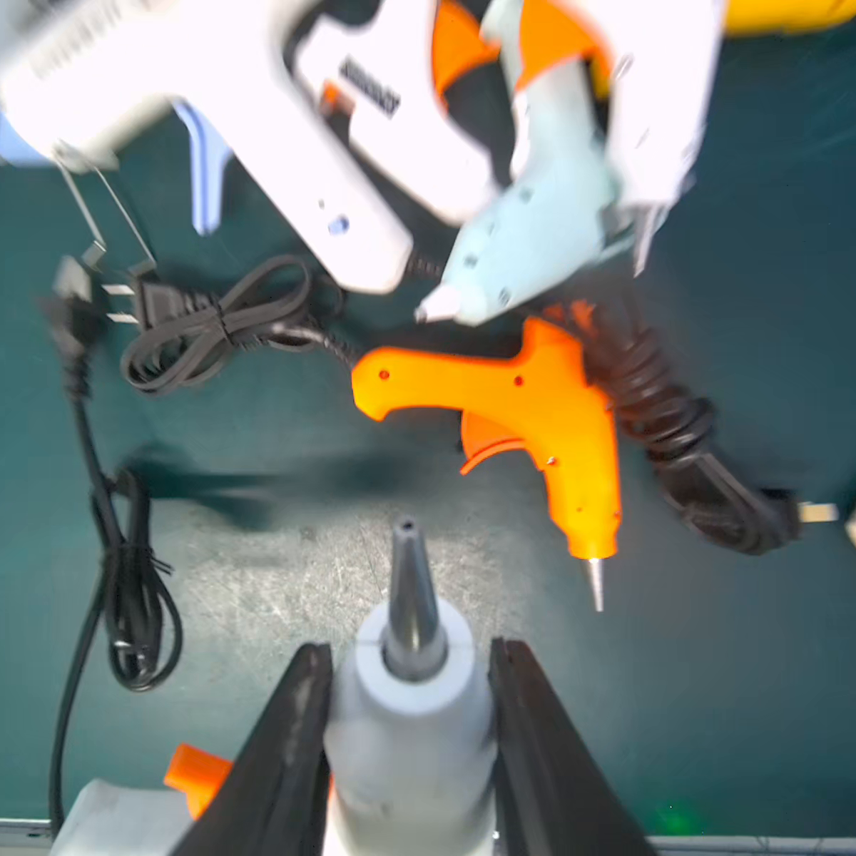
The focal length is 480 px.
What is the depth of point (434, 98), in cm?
20.7
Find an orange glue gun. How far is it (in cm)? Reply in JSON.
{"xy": [528, 402], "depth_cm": 20.3}
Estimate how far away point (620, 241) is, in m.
0.188
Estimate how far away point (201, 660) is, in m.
0.246
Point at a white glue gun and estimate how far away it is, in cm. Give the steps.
Location: (381, 69)
Endpoints: (355, 149), (487, 44)
Size in pixels = √((487 − 355)² + (149 − 44)²) = 169 px
True size ≈ 7.3 cm
Depth = focal length × true size ÷ size in pixels = 480 × 7.3 ÷ 169 = 20.7 cm
